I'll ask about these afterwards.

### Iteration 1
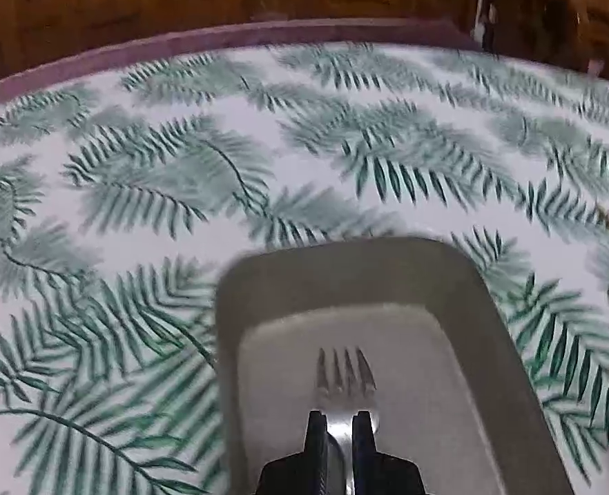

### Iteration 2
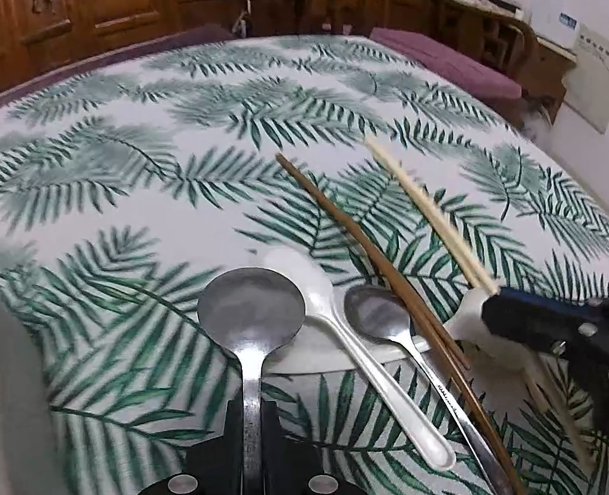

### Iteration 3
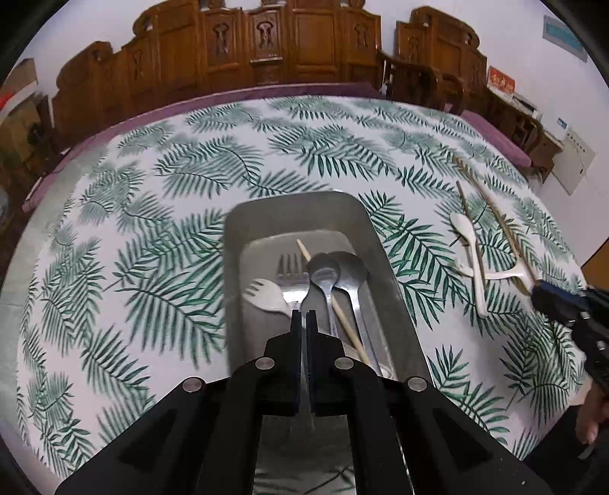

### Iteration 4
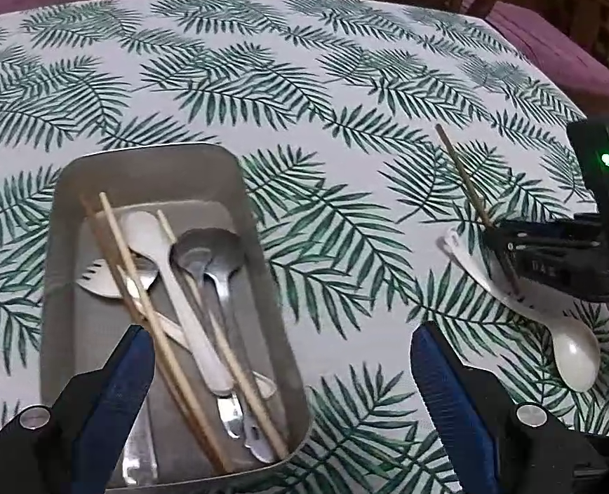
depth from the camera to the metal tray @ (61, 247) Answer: Looks like 9.4 inches.
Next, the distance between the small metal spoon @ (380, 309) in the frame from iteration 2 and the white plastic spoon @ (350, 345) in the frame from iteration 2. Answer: Just about 1.2 inches.
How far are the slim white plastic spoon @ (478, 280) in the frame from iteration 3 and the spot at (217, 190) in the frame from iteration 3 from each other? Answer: About 13.7 inches.
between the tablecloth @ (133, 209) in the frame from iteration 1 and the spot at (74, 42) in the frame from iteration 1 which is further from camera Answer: Farther: the spot at (74, 42) in the frame from iteration 1
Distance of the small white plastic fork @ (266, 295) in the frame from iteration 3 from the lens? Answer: Close to 7.4 inches.
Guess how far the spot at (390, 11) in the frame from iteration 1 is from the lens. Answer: About 42.7 inches from the camera.
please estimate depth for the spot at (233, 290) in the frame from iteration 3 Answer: It's roughly 7.2 inches from the lens.
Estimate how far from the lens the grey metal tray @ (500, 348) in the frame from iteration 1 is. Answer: I'd estimate 6.7 inches.
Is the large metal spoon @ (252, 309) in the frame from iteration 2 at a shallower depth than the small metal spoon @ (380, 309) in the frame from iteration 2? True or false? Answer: True
